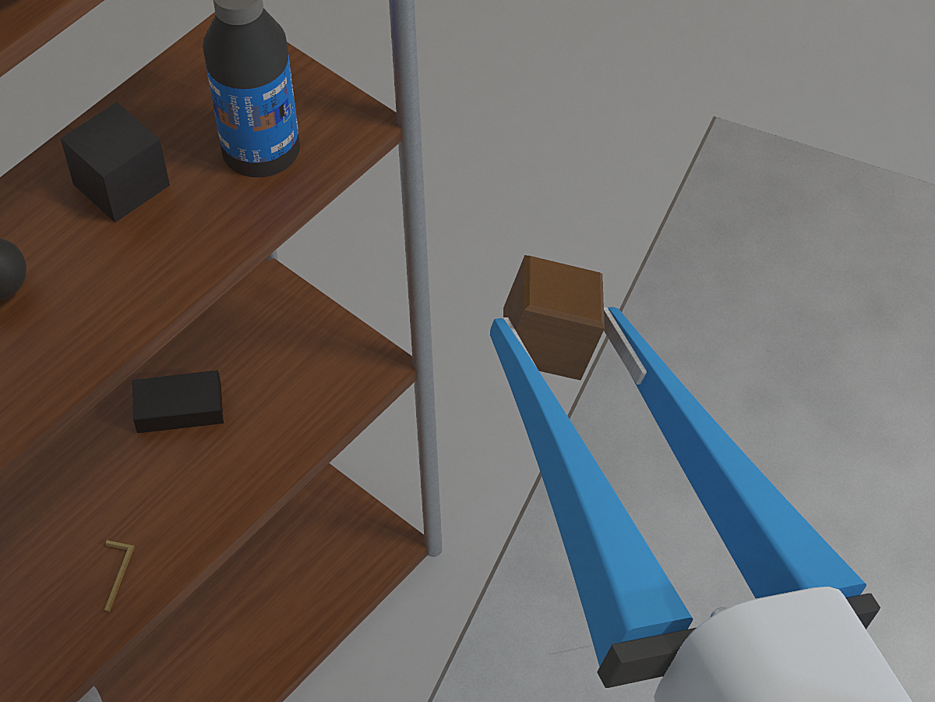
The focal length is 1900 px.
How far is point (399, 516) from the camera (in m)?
1.777
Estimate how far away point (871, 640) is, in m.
0.491
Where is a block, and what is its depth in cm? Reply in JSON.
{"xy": [557, 314], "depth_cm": 56.4}
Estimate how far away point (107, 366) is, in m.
1.175
